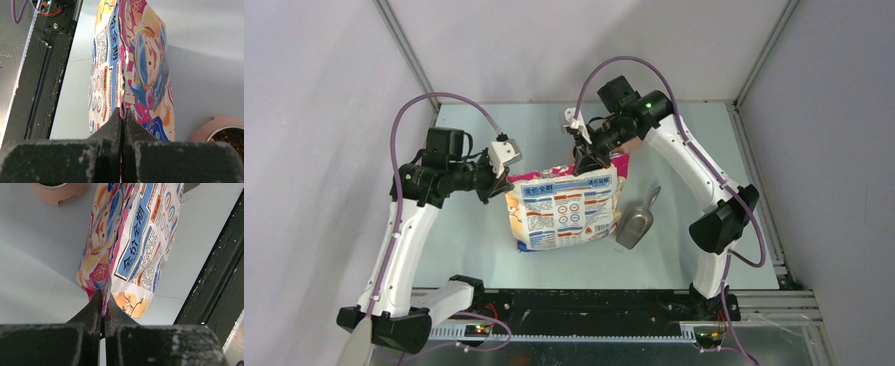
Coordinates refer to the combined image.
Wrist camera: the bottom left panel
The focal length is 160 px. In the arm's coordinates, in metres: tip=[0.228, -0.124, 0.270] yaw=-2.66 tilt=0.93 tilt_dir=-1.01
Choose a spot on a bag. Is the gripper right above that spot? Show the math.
Bag: pixel (134, 240)
Spot straight below the gripper: (115, 286)
Offset right in the picture ≈ 0.029 m
Offset up in the picture ≈ 0.050 m
Picture right, in the arm's axes = (cos(yaw), sin(yaw)) = (cos(-2.66), sin(-2.66)) = (-0.886, -0.463)
Picture up, in the arm's axes = (-sin(yaw), cos(yaw)) = (0.463, -0.886)
Move = offset right · picture right + offset up · picture up = 0.029 · (-0.886, -0.463) + 0.050 · (0.463, -0.886) = (-0.003, -0.058) m
Goal = tip + move = (0.228, -0.124) + (-0.003, -0.058) = (0.225, -0.182) m
Distance to move = √((-0.003)² + (-0.058)²) = 0.058 m
Lined up (within 0.02 m)? 0.058 ≥ 0.02, so no
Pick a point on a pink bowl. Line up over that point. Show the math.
Pink bowl: pixel (57, 192)
Spot straight below the gripper: (115, 286)
Offset right in the picture ≈ -0.134 m
Offset up in the picture ≈ 0.225 m
Picture right, in the arm's axes = (cos(yaw), sin(yaw)) = (cos(-2.66), sin(-2.66)) = (-0.886, -0.463)
Picture up, in the arm's axes = (-sin(yaw), cos(yaw)) = (0.463, -0.886)
Move = offset right · picture right + offset up · picture up = -0.134 · (-0.886, -0.463) + 0.225 · (0.463, -0.886) = (0.223, -0.137) m
Goal = tip + move = (0.228, -0.124) + (0.223, -0.137) = (0.451, -0.261) m
Distance to move = √(0.223² + (-0.137)²) = 0.262 m
Lined up to begin with (within 0.02 m)? 0.262 ≥ 0.02, so no
